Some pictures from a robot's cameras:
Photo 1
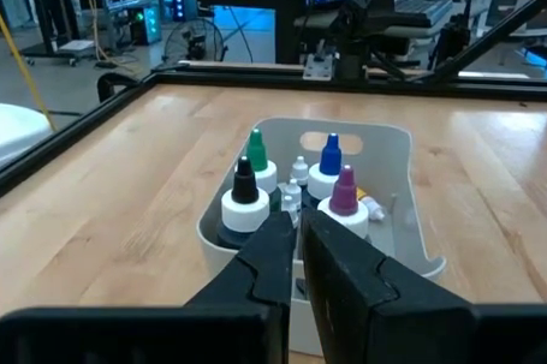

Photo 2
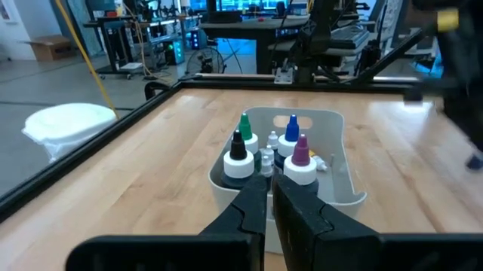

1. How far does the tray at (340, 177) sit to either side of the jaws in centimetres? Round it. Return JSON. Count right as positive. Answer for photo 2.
{"right_cm": 11}
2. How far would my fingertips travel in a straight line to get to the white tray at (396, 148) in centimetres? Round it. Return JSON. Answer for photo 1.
{"answer_cm": 28}
